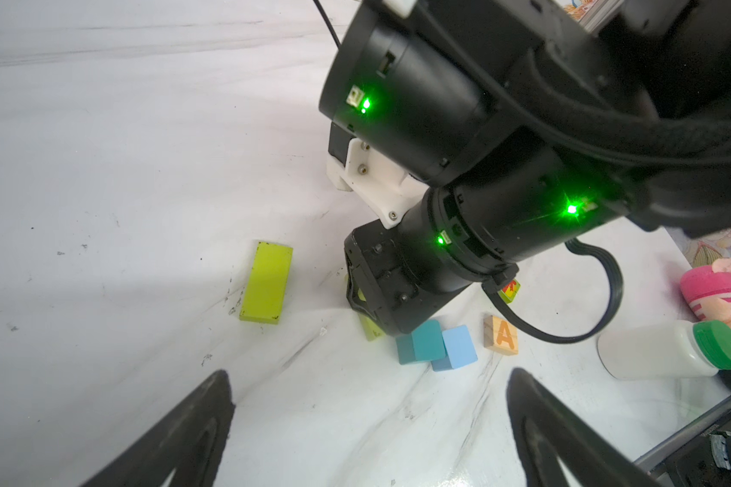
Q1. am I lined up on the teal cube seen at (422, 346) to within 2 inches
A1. No

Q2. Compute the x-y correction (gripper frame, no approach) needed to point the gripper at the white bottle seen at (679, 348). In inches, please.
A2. right: 12.0, down: 5.6

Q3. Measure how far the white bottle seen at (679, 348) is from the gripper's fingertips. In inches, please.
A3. 14.2

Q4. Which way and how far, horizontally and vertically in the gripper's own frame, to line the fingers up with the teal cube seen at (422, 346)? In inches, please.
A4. right: 1.8, down: 4.2

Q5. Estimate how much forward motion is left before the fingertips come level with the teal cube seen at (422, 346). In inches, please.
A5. 4.4

